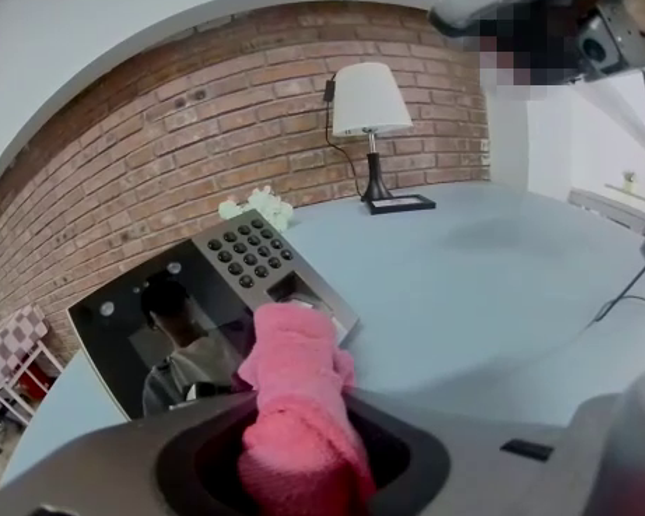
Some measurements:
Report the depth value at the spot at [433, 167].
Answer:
751 millimetres.
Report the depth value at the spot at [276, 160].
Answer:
642 millimetres.
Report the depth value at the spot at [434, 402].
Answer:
106 millimetres.
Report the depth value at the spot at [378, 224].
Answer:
423 millimetres.
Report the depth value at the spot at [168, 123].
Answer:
515 millimetres.
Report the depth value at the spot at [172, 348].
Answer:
91 millimetres.
